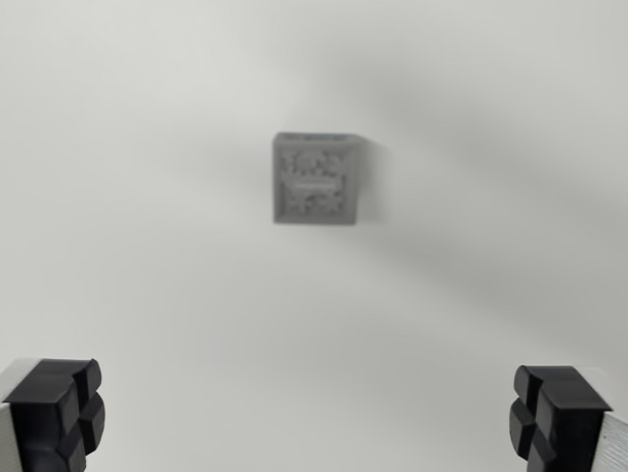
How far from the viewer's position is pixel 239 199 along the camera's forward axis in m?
0.392

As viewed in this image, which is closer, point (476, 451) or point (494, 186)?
point (494, 186)

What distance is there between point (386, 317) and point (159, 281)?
183mm

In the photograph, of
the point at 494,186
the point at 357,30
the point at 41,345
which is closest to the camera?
the point at 357,30

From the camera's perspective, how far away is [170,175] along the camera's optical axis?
1.272ft

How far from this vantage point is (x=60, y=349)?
42.8cm

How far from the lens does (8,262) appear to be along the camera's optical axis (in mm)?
408

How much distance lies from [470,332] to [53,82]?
36.5cm

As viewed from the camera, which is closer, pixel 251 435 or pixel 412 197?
pixel 412 197

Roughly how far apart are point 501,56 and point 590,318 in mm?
215

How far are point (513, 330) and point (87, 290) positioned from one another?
13.41 inches

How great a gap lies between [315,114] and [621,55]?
0.214 meters

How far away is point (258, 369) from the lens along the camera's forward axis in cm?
43.0

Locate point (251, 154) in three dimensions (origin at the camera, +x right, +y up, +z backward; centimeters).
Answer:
(-4.6, 6.0, -38.2)

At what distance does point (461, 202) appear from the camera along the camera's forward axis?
38.9 cm

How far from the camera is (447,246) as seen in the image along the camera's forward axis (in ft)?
1.307

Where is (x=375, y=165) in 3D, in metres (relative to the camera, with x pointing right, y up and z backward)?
(0.045, 0.052, -0.383)

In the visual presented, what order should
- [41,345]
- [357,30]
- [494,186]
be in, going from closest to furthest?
[357,30] < [494,186] < [41,345]

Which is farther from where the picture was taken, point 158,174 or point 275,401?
point 275,401

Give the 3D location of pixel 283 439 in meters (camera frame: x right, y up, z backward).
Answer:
(-0.026, -0.175, -0.447)

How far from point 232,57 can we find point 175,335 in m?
0.219

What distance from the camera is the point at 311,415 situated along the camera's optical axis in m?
0.440

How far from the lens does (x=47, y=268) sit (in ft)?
1.342
